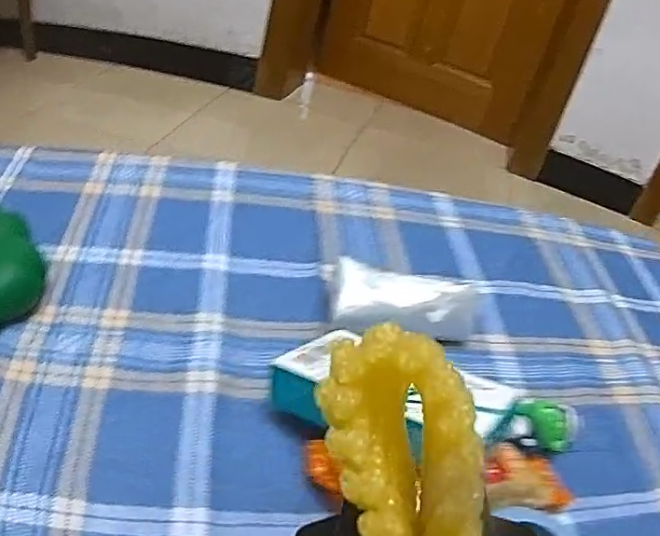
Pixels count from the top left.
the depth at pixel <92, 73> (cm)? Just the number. 188.6
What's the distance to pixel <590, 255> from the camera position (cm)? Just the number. 39.0
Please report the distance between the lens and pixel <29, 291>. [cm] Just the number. 25.2
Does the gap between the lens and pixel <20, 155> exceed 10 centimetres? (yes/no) Yes
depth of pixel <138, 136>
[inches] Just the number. 61.7
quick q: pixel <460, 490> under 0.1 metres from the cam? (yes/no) Yes
